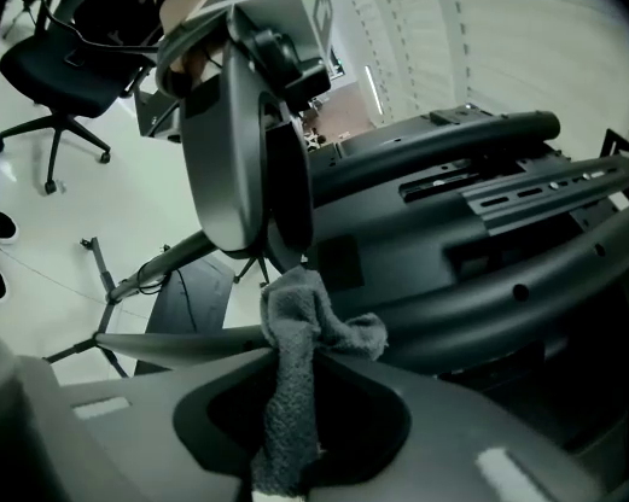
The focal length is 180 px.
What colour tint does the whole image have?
A slight greenish tint.
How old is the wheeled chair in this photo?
The photo can't tell us how old the chair is.
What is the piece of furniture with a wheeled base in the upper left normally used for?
It is an office chair, normally used for sitting on, for example at a desk.
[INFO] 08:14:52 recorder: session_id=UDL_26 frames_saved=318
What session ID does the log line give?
The session ID is UDL_26.
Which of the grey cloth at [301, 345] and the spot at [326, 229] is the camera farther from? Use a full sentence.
From the camera's viewpoint, the farther of the grey cloth at [301, 345] and the spot at [326, 229] is the spot at [326, 229].
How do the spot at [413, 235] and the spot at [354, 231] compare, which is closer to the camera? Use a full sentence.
Comparing the spot at [413, 235] and the spot at [354, 231], the smaller distance from the camera belongs to the spot at [413, 235].
